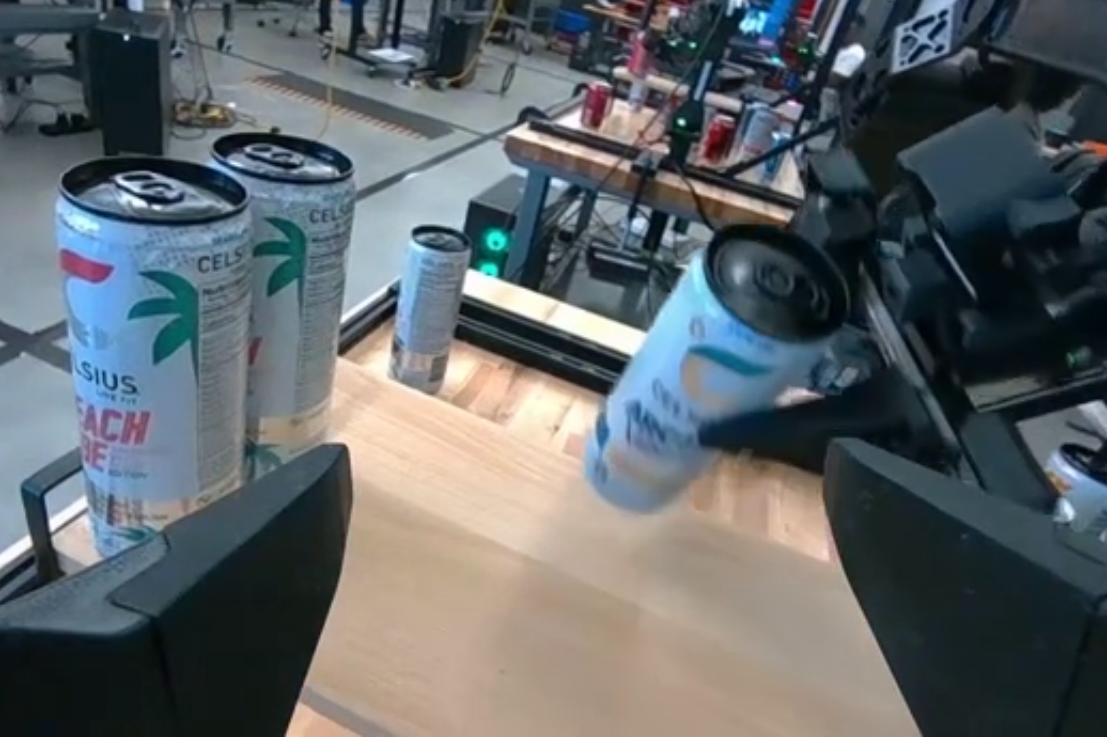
**If I put my fingers on the right side of the Arctic can seen at (x=753, y=317), from the camera's view, are they between the Arctic can seen at (x=753, y=317) and the glossy metal can seen at (x=1095, y=483)?**
Yes

**To move the view from the Arctic can seen at (x=753, y=317) over to the glossy metal can seen at (x=1095, y=483), should the frame pan left or right?**
Right

**Scrolling through this picture from its lower end, which of the Arctic can seen at (x=753, y=317) or the glossy metal can seen at (x=1095, y=483) do you come across first?**
The glossy metal can

